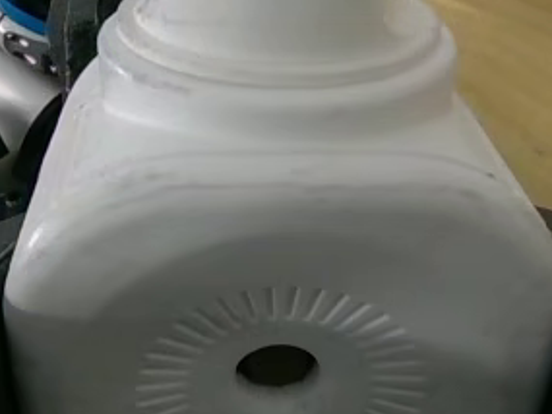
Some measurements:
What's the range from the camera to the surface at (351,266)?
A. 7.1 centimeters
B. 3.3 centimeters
A
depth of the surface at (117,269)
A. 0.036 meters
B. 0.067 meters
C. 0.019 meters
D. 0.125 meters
B
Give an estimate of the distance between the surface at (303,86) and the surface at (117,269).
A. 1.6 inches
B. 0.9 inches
B
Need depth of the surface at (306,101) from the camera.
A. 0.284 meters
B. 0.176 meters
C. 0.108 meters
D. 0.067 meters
D
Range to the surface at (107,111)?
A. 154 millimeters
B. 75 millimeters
B
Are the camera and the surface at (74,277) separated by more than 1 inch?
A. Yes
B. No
A
